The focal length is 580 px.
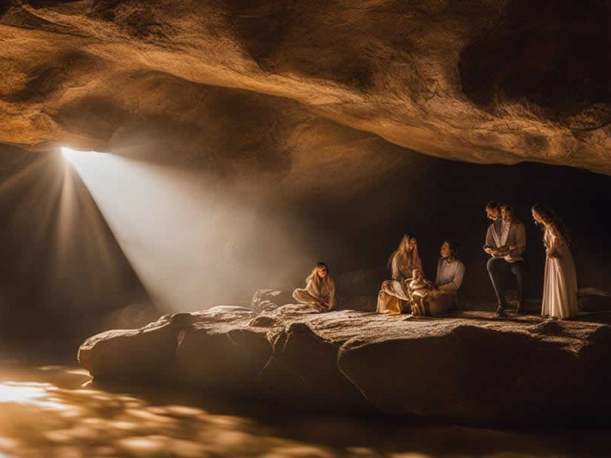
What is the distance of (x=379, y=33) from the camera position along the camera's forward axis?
21.7ft

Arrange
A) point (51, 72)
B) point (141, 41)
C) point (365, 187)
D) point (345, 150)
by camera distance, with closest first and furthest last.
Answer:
point (141, 41) < point (51, 72) < point (345, 150) < point (365, 187)

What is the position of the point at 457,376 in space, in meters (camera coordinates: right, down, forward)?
(1.61, 1.58, 6.21)

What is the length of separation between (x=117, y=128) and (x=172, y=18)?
3.91 meters

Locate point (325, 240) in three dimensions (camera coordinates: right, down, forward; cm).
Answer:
(48, 28, 1403)

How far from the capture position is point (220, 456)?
516 cm

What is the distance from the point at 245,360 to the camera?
768cm

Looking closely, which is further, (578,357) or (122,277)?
(122,277)

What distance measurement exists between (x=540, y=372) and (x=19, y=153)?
12499mm

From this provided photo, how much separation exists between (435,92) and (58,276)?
1225cm

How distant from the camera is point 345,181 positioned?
12.8m

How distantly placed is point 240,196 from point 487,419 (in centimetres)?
758

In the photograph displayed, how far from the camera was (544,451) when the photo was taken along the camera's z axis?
531cm

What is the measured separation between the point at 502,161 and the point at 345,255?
612 cm

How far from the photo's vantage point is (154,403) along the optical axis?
7098 millimetres

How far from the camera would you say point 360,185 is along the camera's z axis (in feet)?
43.3

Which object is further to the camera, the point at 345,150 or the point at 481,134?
the point at 345,150

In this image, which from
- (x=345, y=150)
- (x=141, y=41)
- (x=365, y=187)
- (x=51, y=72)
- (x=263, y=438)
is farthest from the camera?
(x=365, y=187)

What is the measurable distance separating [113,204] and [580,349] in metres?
12.1

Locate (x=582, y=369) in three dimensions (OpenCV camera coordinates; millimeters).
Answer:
(2815, 1434, 5970)

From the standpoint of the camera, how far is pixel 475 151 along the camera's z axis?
8.54 m

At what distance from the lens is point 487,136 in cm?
734

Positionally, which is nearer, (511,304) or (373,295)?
(511,304)
